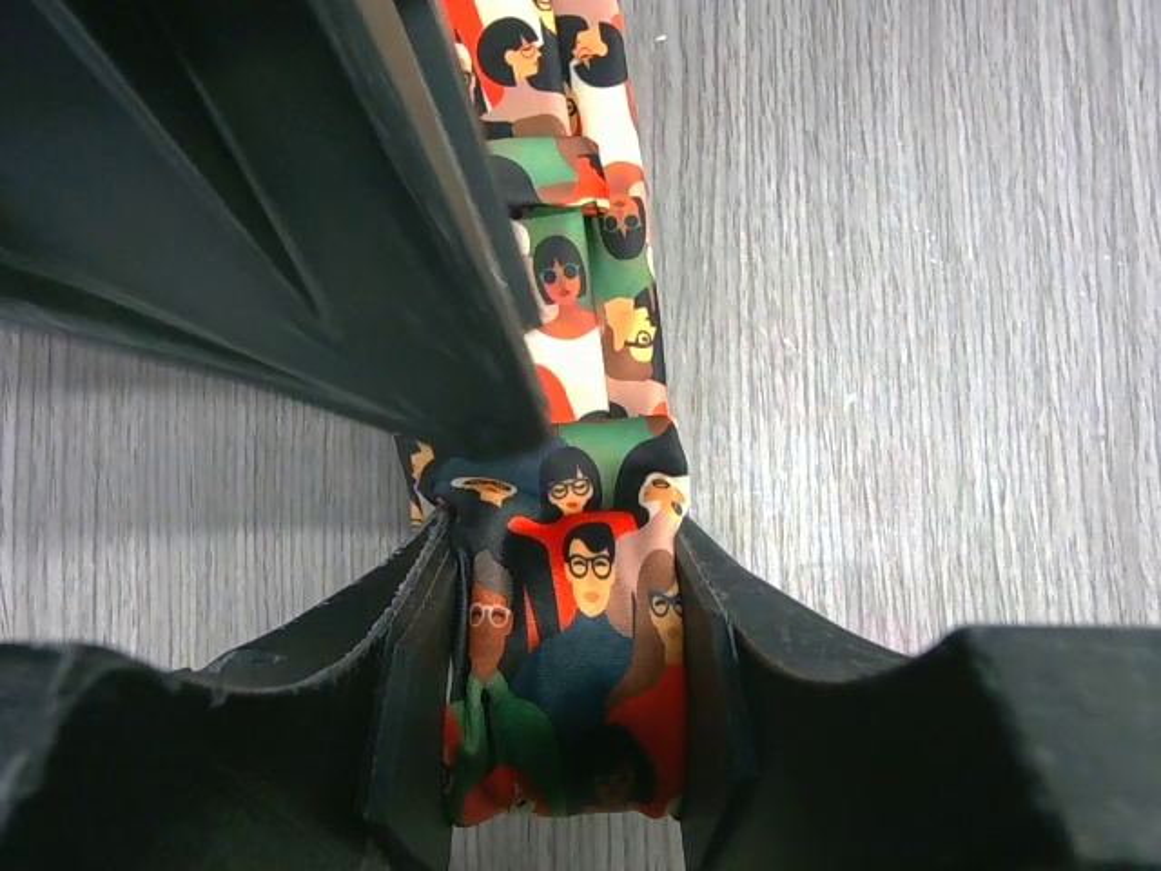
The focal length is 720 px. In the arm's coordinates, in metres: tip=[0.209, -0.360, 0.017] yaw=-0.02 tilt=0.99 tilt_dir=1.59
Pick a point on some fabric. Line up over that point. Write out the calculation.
Fabric: at (566, 688)
Spot straight below the gripper: (566, 526)
Error right in the picture ≈ 0.002 m
Error up in the picture ≈ -0.023 m
Picture right, in the arm's axes = (cos(yaw), sin(yaw)) = (cos(-0.02), sin(-0.02)) = (1.000, -0.020)
Picture up, in the arm's axes = (-sin(yaw), cos(yaw)) = (0.020, 1.000)
Move = error right × picture right + error up × picture up = 0.002 × (1.000, -0.020) + (-0.023) × (0.020, 1.000) = (0.002, -0.023) m
Target = tip + move = (0.209, -0.360) + (0.002, -0.023) = (0.211, -0.383) m
Length of the move = √(0.002² + (-0.023)²) = 0.023 m
Lined up before the move (within 0.02 m)? 0.023 ≥ 0.02, so no
